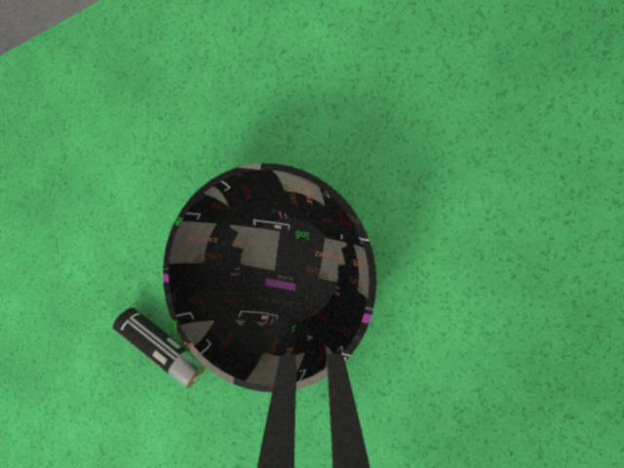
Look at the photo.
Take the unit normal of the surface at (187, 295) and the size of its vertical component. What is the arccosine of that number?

69°.

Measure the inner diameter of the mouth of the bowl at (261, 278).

111 mm.

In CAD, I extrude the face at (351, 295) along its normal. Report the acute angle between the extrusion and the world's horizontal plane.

37°.

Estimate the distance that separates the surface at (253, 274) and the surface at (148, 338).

80 mm.

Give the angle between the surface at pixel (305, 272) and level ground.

0°.

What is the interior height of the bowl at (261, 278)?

41 mm.

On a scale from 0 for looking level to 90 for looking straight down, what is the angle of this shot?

74°.

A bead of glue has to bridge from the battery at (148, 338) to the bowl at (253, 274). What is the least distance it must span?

32 mm.

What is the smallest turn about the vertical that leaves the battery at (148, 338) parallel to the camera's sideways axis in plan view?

31°.

